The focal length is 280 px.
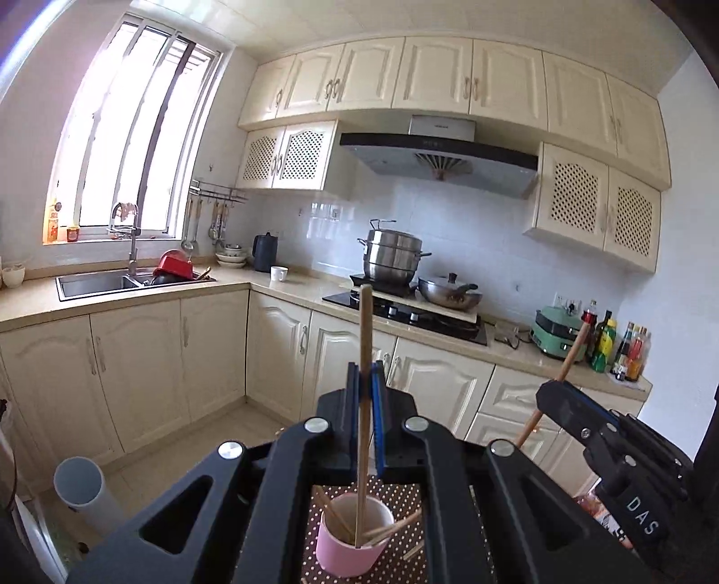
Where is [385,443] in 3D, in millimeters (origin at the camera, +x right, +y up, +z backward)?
(7, -45, -79)

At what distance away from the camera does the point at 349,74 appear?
1273 millimetres

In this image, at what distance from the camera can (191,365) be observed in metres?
1.26

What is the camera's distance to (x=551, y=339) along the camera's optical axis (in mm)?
1100

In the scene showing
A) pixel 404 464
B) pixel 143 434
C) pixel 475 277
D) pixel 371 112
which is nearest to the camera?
pixel 404 464

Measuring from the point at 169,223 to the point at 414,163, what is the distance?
168.2 centimetres

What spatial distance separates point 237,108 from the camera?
160.7 cm

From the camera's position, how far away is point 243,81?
4.978 ft

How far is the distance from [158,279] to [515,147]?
7.042 feet

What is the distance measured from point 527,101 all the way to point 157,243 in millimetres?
2373

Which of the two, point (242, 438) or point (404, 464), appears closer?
point (404, 464)

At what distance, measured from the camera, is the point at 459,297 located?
1221 mm

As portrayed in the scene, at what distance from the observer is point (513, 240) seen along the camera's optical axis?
1496 millimetres

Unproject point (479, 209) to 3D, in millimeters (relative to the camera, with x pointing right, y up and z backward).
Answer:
(722, 566, -1544)

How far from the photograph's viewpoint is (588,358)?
1171 mm

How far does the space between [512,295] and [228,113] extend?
7.821ft

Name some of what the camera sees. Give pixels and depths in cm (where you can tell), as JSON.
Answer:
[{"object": "green appliance", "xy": [557, 333], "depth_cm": 108.1}, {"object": "grey bin", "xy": [86, 494]}, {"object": "pink cup", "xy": [348, 550]}, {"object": "wooden chopstick", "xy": [364, 342]}, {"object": "sink", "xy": [104, 283]}]

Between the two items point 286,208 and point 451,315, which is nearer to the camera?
point 451,315
